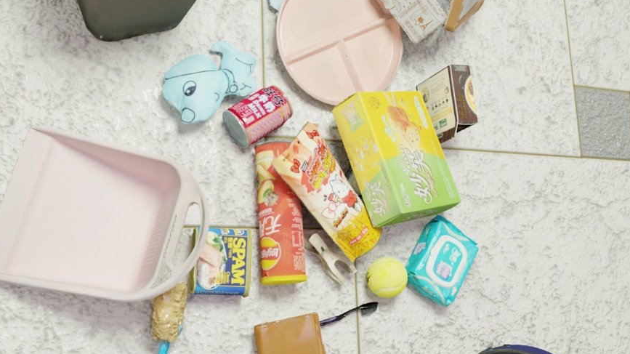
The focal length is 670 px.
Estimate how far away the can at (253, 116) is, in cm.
104.1
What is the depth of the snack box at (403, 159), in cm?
108.3
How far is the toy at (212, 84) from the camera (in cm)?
102.8
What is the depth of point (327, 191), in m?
1.00
